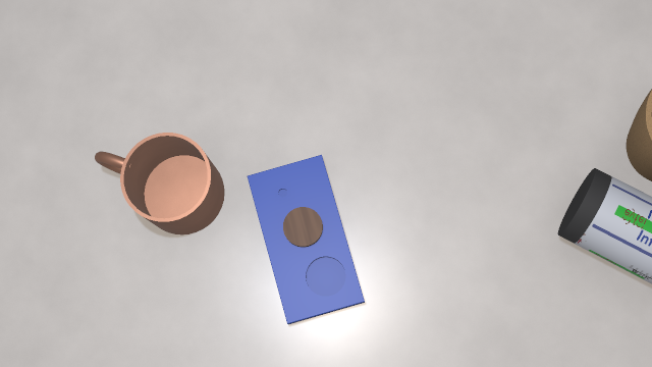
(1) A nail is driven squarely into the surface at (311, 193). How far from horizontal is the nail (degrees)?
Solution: 90
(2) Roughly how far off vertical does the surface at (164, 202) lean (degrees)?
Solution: 90
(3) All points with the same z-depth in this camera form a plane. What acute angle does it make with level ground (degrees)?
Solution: 11
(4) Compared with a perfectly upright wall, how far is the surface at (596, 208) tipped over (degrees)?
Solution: 79
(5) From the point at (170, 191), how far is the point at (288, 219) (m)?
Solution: 0.12
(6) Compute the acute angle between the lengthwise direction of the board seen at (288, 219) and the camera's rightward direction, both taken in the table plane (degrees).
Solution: 74
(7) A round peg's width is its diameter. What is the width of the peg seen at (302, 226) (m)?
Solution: 0.04
